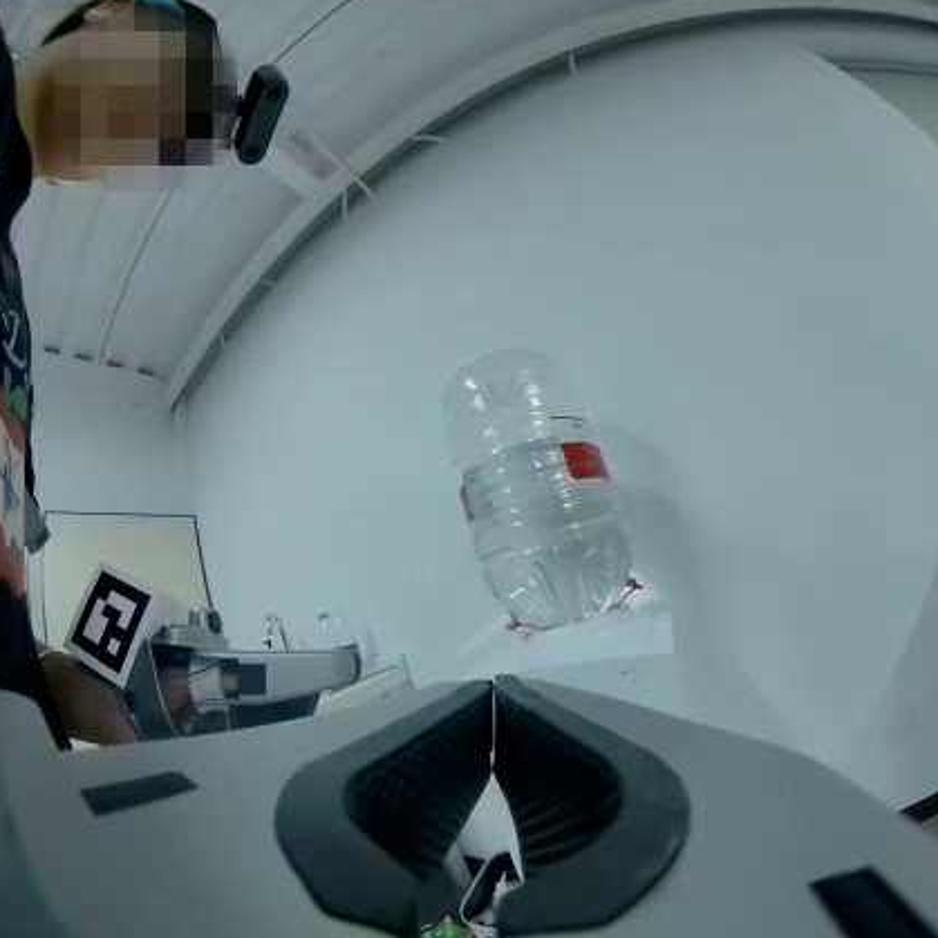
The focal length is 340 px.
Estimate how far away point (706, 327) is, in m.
0.618
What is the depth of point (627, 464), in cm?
69.0
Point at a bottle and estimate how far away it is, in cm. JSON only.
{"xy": [540, 504], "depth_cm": 46.1}
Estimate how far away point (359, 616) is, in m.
1.012
